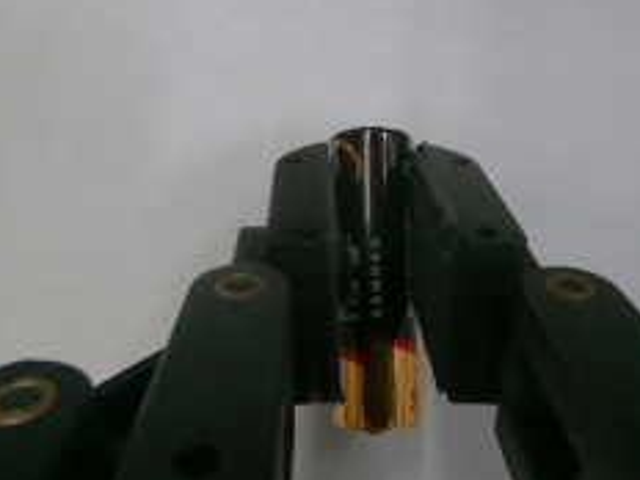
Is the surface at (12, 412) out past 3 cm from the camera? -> Yes
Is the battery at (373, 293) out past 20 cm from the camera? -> No
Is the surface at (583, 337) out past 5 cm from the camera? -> Yes
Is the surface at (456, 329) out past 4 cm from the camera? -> Yes
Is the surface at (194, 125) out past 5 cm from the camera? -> Yes
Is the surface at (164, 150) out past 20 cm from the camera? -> No
